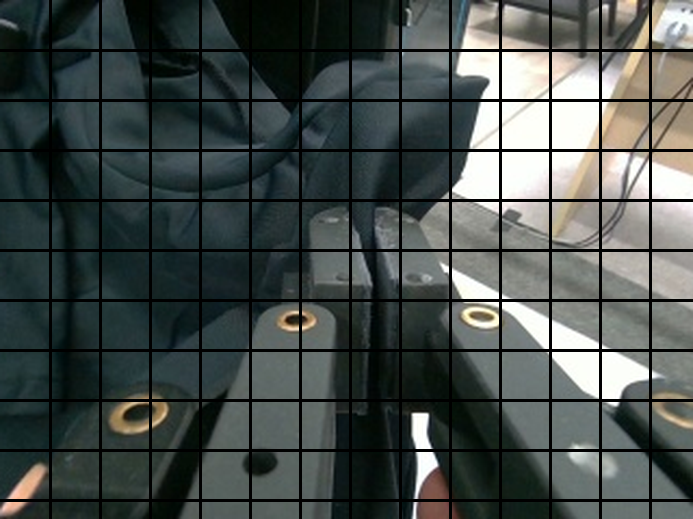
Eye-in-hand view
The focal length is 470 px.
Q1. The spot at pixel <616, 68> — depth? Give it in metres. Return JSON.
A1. {"value_m": 2.72}

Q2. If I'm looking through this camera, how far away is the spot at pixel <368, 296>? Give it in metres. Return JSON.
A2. {"value_m": 0.08}

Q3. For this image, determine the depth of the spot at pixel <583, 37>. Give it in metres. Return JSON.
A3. {"value_m": 2.86}

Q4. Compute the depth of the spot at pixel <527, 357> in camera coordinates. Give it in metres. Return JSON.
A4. {"value_m": 0.07}

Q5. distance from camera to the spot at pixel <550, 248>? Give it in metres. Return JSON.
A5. {"value_m": 1.51}

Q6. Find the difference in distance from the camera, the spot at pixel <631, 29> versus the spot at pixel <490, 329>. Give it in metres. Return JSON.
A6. {"value_m": 2.81}

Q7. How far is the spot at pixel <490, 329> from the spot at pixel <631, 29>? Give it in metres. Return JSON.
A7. {"value_m": 3.56}

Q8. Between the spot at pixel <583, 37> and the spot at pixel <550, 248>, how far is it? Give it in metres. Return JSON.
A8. {"value_m": 2.03}

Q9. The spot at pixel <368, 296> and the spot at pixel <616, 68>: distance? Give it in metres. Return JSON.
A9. {"value_m": 3.23}

